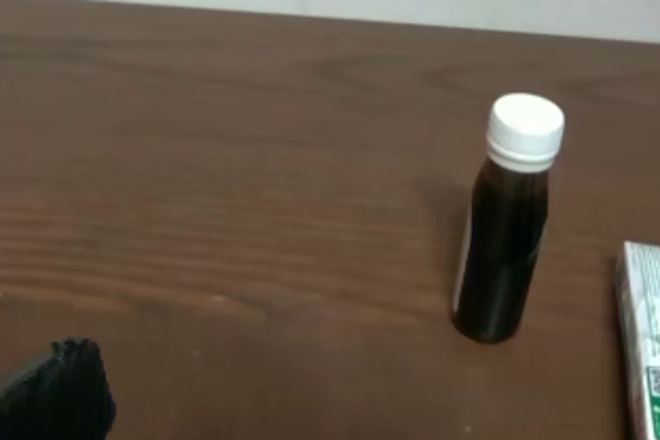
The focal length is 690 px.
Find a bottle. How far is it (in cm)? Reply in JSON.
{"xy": [508, 208], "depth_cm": 28.1}
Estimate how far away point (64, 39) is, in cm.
53.2
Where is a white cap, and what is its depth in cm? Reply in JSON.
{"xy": [527, 115], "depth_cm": 27.1}
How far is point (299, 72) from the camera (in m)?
0.519
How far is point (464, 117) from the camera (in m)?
0.485
